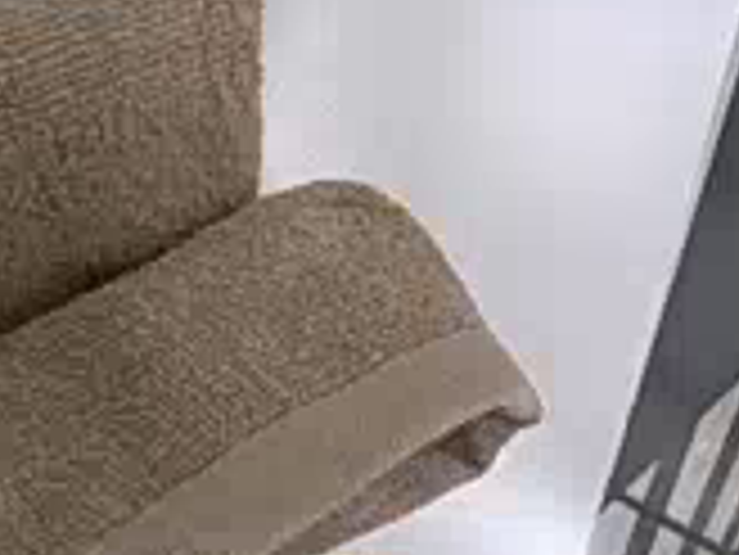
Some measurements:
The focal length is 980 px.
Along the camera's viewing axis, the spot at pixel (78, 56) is 19.5 cm out.
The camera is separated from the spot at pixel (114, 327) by 19.7 cm.
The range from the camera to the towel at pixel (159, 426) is 19.0 cm.
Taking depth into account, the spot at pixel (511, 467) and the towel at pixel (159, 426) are 35.5 cm apart.
